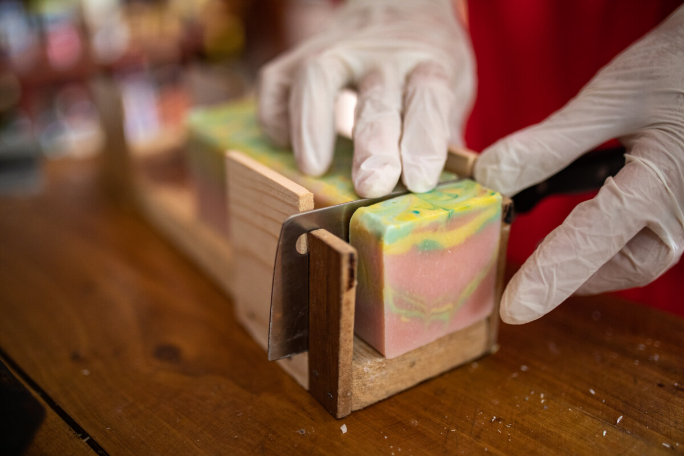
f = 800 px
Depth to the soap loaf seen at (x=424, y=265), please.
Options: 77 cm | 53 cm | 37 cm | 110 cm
37 cm
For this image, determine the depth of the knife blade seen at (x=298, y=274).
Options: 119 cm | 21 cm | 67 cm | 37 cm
37 cm
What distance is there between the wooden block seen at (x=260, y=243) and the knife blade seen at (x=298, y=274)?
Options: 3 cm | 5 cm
5 cm
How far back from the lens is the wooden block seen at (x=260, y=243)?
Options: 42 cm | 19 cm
42 cm
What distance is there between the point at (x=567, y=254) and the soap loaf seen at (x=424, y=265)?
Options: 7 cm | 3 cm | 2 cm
7 cm
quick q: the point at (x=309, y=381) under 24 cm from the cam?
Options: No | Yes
No
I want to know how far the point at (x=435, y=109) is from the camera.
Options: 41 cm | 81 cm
41 cm
